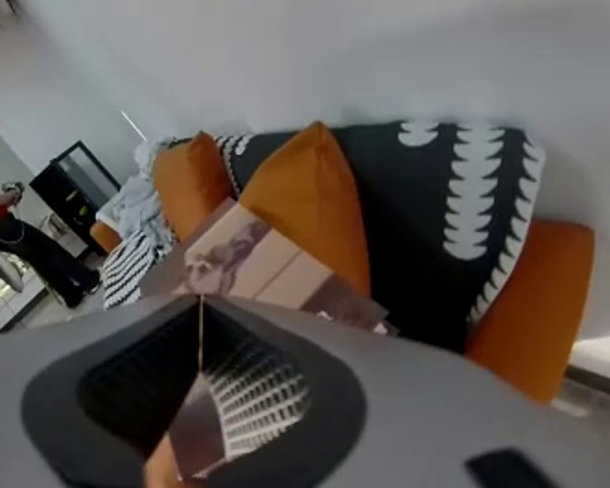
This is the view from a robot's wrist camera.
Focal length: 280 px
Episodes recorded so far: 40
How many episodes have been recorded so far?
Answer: 40 episodes
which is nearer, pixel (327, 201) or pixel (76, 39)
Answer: pixel (327, 201)
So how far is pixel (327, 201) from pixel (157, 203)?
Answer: 1001 mm
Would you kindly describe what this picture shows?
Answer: The picture shows a wrist-level view of a grey gripper with a printed item in front of an orange sofa draped with a black and white throw, while a person in dark trousers is partly visible at the left.
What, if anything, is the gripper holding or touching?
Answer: The gripper appears to be holding a flat printed item with pictures on it.
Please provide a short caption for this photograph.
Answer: An orange sofa with cushions and patterned throws stands against a pale wall.
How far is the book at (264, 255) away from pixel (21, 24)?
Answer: 3404 mm
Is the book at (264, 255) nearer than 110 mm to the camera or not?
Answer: no
